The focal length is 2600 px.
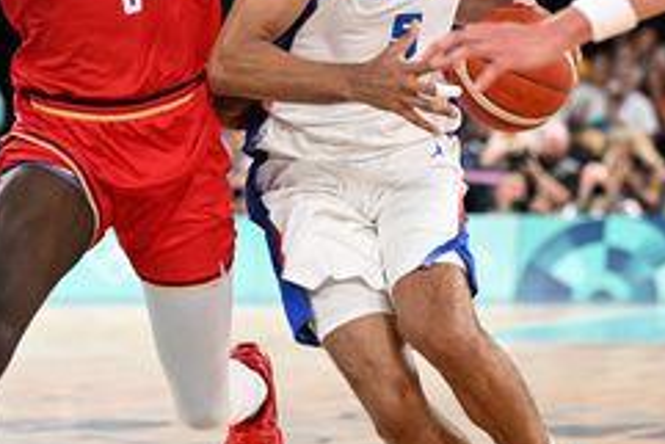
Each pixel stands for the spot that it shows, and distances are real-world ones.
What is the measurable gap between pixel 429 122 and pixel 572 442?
459cm

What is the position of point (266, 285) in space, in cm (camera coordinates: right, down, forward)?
(-49, 47, 1952)

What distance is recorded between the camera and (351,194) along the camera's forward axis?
6498 mm

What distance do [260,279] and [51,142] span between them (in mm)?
13260

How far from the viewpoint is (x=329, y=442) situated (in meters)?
10.2

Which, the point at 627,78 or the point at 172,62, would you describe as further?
the point at 627,78

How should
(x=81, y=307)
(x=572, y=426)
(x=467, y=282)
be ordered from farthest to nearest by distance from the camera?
(x=81, y=307) → (x=572, y=426) → (x=467, y=282)

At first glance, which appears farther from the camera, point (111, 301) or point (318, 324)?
point (111, 301)

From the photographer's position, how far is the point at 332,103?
5.99 metres

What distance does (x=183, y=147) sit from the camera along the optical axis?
646cm

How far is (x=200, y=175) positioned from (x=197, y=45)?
327 mm

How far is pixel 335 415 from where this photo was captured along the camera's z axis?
37.0ft

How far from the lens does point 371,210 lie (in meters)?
6.46

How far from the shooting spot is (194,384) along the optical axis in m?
6.69

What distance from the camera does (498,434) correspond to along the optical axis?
6332 mm

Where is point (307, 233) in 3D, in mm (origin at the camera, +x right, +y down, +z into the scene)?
(-61, 27, 6416)

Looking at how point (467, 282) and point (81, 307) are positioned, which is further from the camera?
point (81, 307)

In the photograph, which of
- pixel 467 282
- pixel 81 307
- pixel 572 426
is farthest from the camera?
pixel 81 307

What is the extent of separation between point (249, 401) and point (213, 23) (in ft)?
3.32

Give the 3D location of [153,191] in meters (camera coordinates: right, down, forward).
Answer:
(-0.44, -0.07, 6.38)

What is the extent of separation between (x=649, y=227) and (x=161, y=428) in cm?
842

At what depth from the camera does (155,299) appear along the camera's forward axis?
663 centimetres

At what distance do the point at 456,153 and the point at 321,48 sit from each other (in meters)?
0.48
